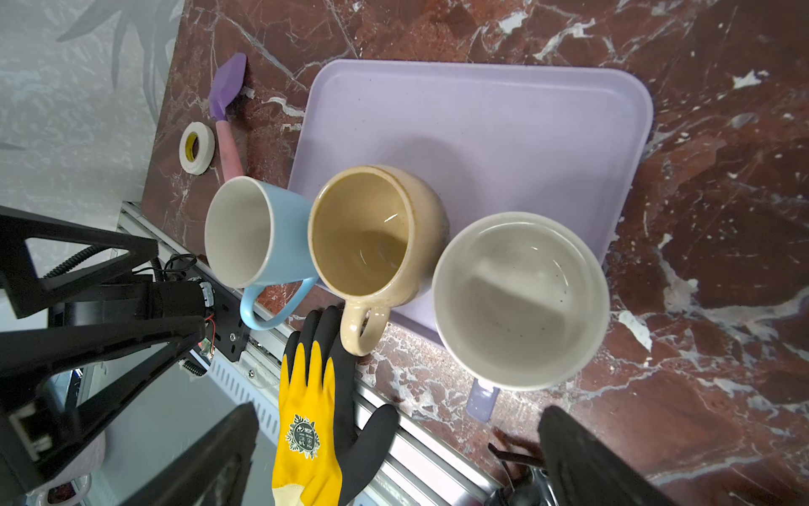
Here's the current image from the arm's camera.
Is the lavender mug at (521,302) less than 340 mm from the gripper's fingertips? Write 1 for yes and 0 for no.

1

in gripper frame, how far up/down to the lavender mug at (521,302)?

down 43 mm

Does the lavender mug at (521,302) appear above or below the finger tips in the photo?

above

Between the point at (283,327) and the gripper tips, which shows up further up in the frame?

the point at (283,327)

